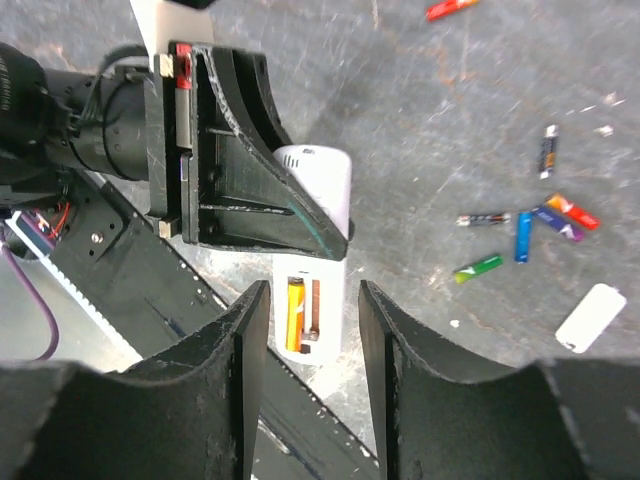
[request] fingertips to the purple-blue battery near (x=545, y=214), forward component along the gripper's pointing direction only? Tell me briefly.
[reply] 5.5 inches more.
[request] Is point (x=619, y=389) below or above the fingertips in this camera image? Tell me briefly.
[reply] Point (x=619, y=389) appears below the fingertips in the camera image.
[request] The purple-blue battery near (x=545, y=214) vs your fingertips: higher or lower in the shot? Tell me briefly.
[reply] In the shot, the purple-blue battery near (x=545, y=214) appears higher than the fingertips.
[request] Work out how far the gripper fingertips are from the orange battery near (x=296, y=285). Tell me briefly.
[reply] Around 3.4 inches, I'd say.
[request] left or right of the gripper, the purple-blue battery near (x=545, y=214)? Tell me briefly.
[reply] Right, no doubt.
